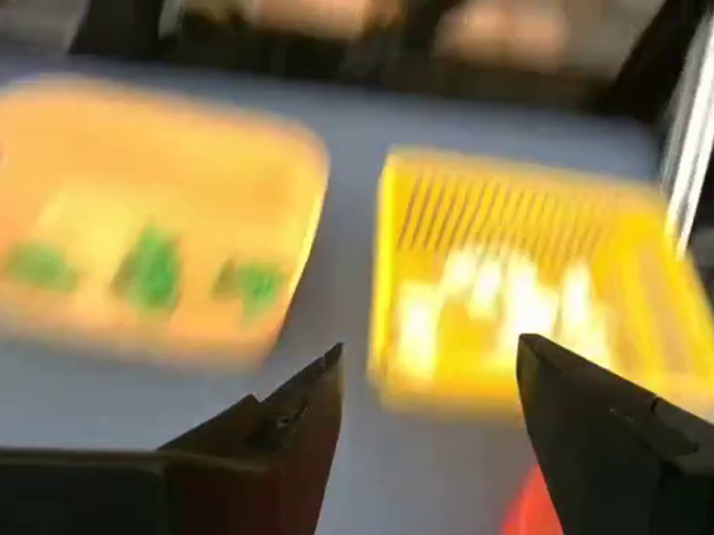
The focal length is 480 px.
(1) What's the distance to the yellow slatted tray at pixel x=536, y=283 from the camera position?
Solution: 277 millimetres
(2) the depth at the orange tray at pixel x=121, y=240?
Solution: 256 millimetres
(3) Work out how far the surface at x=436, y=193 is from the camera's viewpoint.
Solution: 246 millimetres
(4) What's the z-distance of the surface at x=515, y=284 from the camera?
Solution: 275 millimetres
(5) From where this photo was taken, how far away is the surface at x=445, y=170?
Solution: 237 millimetres
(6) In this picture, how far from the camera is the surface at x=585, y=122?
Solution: 377 millimetres
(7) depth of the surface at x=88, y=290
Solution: 237 millimetres
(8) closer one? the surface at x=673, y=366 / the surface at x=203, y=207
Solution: The surface at x=673, y=366
